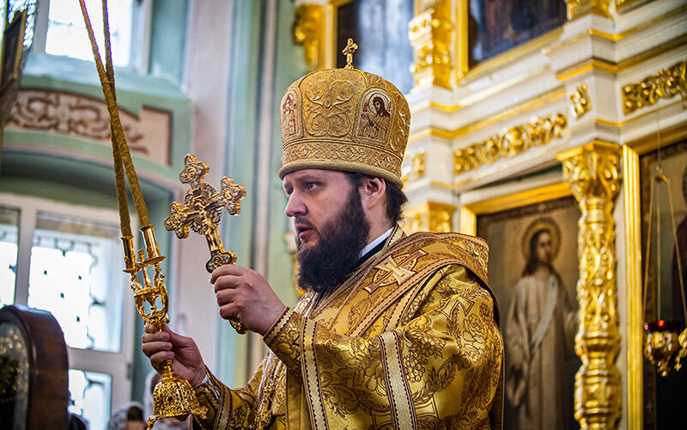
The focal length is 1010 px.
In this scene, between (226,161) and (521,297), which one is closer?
(521,297)

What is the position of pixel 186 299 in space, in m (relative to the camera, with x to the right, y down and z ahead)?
(-1.47, 0.79, 9.49)

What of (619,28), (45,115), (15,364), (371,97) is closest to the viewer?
(15,364)

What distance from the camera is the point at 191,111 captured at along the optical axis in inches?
397

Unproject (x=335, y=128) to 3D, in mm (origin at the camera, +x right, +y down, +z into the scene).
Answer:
(-30, -316, 3703)

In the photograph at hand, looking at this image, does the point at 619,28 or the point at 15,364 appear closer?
the point at 15,364

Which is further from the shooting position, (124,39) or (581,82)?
(124,39)

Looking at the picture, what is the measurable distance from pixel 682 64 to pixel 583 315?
1777 mm

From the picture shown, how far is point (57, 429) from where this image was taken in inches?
99.2

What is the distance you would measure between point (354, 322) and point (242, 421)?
56cm

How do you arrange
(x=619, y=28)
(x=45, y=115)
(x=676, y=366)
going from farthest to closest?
(x=45, y=115) → (x=619, y=28) → (x=676, y=366)

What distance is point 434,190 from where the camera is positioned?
8336mm

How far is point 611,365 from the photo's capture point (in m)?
6.70

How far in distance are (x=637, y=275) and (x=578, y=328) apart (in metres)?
0.63

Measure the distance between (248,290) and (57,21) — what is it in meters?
7.06

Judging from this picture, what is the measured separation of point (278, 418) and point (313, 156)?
94 cm

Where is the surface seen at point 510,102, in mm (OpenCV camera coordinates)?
(1310, -879, 7926)

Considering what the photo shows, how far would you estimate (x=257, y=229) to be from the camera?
9.75m

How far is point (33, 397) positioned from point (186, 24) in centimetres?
823

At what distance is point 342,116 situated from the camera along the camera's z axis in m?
3.73

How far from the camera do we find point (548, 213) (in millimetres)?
7570

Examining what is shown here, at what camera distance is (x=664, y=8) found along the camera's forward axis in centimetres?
669

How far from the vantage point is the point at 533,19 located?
26.0 ft
